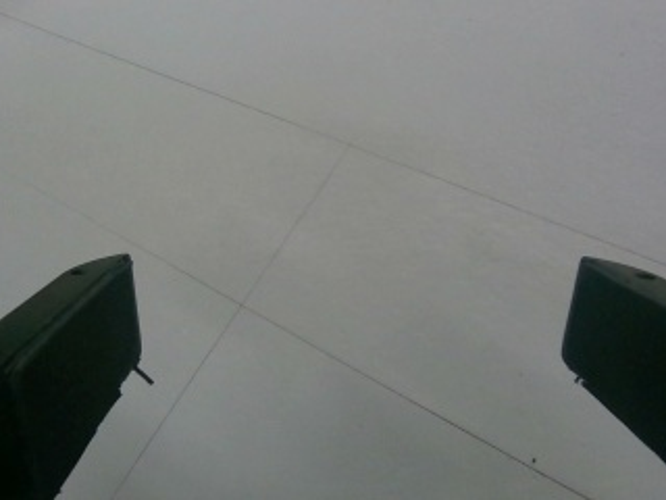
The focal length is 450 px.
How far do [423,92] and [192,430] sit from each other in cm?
18.8

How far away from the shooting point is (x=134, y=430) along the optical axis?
0.552 feet

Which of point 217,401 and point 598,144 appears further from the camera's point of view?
point 598,144

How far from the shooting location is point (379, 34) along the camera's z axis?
253mm

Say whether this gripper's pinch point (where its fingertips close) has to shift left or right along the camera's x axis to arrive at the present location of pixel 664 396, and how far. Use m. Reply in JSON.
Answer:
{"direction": "right", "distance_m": 0.052}

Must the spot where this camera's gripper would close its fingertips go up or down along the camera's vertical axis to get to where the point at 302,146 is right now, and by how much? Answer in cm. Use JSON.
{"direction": "up", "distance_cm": 5.7}

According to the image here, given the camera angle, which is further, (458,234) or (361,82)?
(361,82)

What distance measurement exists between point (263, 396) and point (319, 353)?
0.027 metres

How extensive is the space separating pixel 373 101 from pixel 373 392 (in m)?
0.143

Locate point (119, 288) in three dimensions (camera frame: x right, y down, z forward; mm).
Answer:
(-40, 7, 83)

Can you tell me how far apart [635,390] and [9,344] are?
101mm

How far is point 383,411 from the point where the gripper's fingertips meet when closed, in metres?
0.076

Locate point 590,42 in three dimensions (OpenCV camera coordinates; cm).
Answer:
(13.1, -10.6, 23.7)

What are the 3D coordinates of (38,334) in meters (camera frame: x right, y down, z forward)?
(-0.042, 0.012, 0.062)

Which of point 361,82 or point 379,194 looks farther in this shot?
point 361,82

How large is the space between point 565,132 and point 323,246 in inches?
4.89

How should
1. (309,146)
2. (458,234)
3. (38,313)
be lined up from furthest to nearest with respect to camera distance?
(309,146) > (458,234) > (38,313)

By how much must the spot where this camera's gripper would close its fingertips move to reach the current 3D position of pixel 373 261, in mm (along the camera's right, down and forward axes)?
(14, -2, 79)

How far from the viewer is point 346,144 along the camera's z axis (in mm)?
220

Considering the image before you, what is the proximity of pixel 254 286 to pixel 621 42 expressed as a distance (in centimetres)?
22.0

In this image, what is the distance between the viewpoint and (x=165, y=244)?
20.3 cm

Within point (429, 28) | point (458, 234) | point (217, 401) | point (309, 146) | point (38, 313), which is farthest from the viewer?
point (429, 28)

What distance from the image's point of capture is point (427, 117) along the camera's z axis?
0.224 meters

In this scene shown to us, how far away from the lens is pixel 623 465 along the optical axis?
153 millimetres

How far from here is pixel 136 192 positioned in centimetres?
21.7

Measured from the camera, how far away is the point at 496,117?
221 millimetres

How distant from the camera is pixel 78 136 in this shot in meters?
0.237
